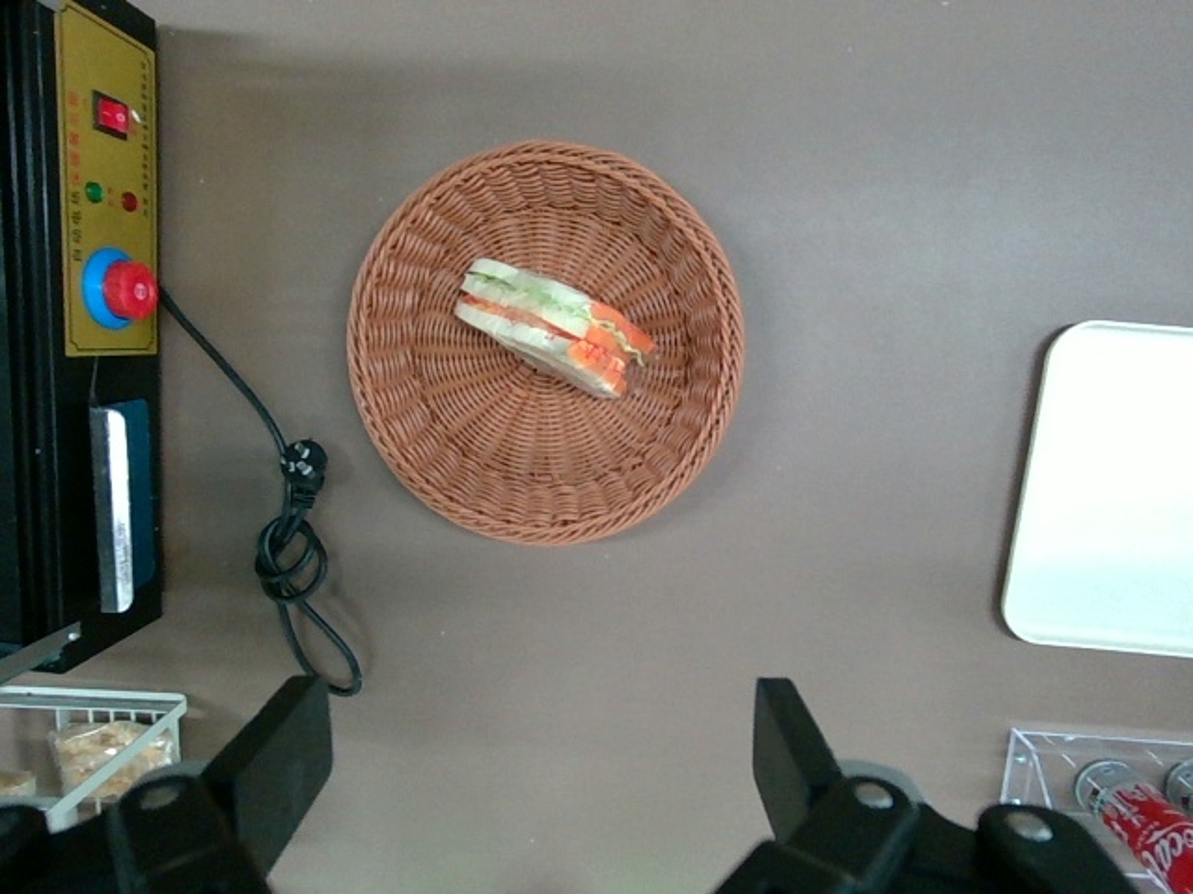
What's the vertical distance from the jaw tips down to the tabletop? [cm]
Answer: I'd estimate 43.7cm.
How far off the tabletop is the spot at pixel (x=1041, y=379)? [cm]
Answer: Its height is 0.0cm.
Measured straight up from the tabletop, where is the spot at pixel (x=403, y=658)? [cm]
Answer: It's 0.0cm up.
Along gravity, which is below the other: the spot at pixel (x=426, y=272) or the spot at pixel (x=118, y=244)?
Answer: It's the spot at pixel (x=426, y=272).
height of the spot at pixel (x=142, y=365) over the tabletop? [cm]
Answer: Its height is 3.2cm.
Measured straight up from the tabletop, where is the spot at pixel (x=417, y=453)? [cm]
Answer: It's 3.7cm up.
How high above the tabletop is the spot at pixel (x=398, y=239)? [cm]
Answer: It's 4.8cm up.
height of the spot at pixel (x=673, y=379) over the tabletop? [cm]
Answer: It's 1.7cm up.
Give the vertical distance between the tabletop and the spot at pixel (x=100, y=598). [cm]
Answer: It's 8.4cm up.
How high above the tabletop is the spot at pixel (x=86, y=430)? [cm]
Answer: Its height is 9.5cm.
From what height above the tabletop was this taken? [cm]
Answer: The camera is at 59.0cm.
